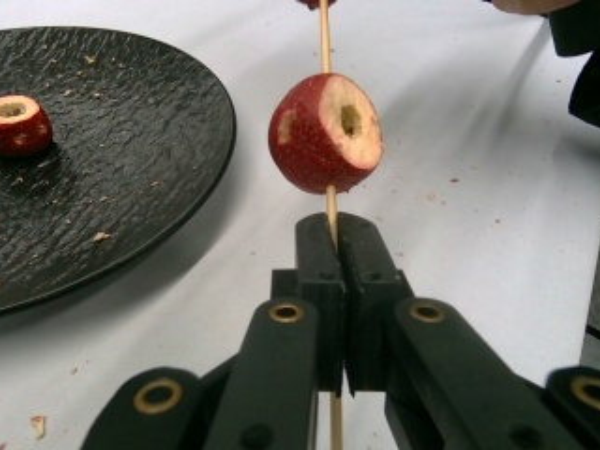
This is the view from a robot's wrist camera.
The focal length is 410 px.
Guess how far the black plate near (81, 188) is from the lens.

around 18.3 centimeters

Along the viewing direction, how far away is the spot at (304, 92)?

around 8.4 centimeters

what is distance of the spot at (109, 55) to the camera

around 24.6 centimeters

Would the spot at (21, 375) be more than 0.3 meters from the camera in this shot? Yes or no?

no

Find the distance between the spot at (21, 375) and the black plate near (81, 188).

around 8.3 centimeters

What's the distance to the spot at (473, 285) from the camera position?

around 17.9 centimeters

